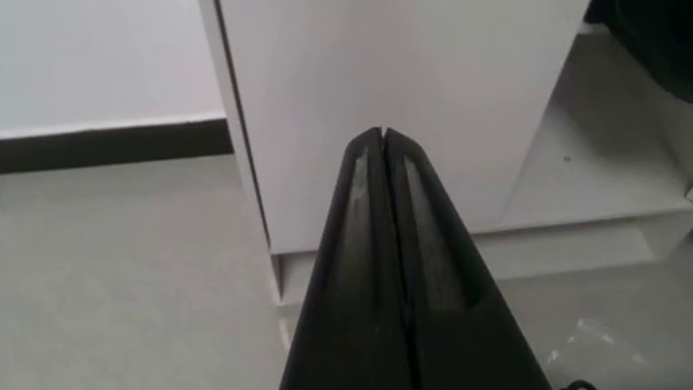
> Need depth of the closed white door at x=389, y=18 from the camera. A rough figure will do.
0.29 metres
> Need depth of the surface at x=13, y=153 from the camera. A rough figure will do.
0.61 metres
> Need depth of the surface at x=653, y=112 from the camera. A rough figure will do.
0.56 metres
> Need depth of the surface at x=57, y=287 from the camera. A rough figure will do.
0.57 metres
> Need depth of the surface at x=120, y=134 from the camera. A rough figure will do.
0.61 metres
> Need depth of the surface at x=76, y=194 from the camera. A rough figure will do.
0.63 metres
